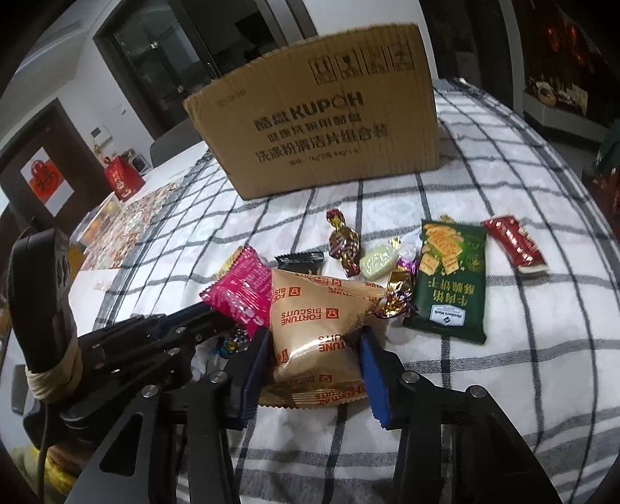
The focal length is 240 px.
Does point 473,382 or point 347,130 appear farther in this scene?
point 347,130

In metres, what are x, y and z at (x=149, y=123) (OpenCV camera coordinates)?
(-1.388, -1.212, 1.387)

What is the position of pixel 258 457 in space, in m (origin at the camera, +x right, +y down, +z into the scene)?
(-0.035, 0.120, 0.112)

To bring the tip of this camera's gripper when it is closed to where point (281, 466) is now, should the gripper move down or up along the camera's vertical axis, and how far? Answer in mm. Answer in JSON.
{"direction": "down", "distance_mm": 83}

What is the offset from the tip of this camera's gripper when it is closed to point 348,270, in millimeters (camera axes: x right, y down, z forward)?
(23, -34, 35)

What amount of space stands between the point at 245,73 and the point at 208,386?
0.22 m

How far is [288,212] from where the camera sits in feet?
0.80

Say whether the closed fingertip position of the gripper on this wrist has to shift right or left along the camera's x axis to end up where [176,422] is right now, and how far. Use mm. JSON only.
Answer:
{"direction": "left", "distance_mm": 47}

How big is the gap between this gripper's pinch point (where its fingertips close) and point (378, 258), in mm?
68

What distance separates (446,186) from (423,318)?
14.1 centimetres

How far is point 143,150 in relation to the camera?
5.232ft

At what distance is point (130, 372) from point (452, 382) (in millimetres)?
174

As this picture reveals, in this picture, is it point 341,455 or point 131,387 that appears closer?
point 131,387

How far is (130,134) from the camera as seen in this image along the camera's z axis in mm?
1433

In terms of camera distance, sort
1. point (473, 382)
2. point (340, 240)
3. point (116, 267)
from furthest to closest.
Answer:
point (116, 267) > point (340, 240) > point (473, 382)

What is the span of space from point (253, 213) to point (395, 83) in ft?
0.66

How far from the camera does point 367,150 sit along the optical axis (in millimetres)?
200

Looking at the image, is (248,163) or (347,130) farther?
(248,163)

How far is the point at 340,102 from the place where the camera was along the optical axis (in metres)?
0.16

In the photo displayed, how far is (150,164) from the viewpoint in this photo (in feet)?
5.66

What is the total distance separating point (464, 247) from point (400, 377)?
0.10 meters

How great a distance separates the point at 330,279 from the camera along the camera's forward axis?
0.420 feet

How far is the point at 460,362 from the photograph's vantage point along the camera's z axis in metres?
0.11

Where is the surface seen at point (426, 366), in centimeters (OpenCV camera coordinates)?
(6.4, 5.7, 11.7)

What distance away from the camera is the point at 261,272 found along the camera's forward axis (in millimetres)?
155

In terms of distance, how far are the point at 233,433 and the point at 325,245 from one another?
16.2 cm

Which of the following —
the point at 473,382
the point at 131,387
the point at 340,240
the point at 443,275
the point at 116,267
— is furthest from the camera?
the point at 116,267
